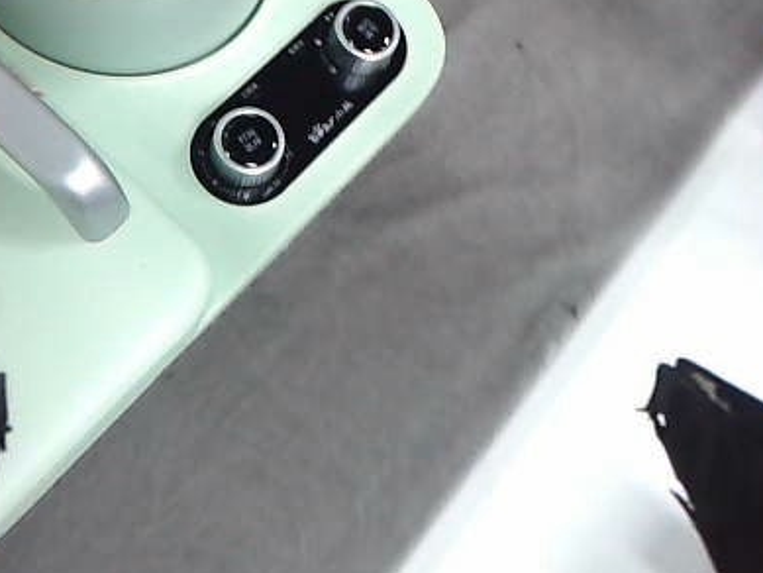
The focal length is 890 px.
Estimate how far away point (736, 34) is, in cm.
57.4
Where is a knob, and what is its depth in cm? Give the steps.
Location: (248, 142)
Opposite edges: (248, 106), (248, 187)
Apparent size = 187 − 106 = 81 px
Actual size ≈ 3.7 cm
Depth = focal length × actual size / apparent size = 890 × 3.7 / 81 = 40.7 cm
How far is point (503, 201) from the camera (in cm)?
50.4
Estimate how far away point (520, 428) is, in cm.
46.5
